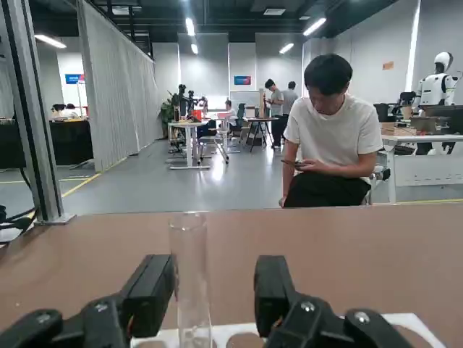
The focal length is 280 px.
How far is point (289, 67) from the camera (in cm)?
638.9
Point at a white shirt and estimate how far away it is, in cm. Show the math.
Position in the image: (333, 139)
Edges: (284, 134), (379, 127)
Span in pixels = sqrt((379 - 284)^2 + (134 - 127)^2) = 95 px
True span: about 46.5 cm
Distance from the camera = focal length * true span / span in pixels = 280 * 46.5 / 95 = 137.1 cm
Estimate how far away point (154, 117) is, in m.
7.06
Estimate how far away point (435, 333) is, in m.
0.29
